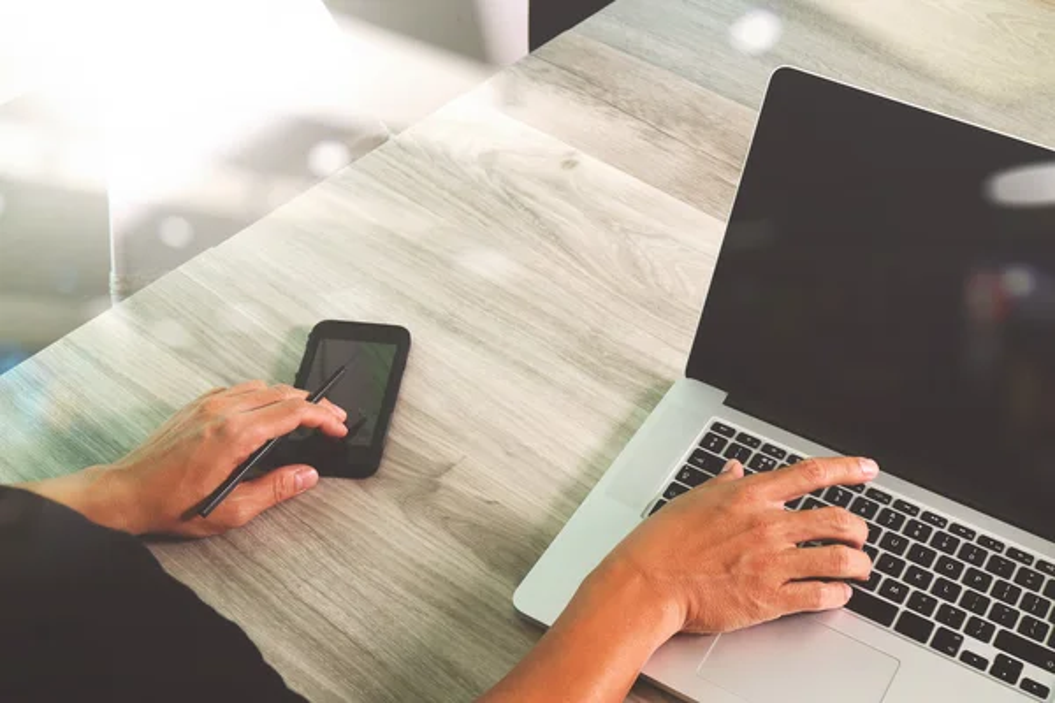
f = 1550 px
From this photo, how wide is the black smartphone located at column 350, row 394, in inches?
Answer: It measures about 2.8 in.
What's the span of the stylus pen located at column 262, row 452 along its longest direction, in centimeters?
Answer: It comes to about 13.4 cm.
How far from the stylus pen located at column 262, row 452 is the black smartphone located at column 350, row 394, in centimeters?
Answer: Somewhere around 8.5 cm.
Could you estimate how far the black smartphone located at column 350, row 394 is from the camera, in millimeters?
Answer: 1068 mm, roughly.
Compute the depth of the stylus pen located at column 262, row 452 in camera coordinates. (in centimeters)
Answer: It's 100.9 cm away.
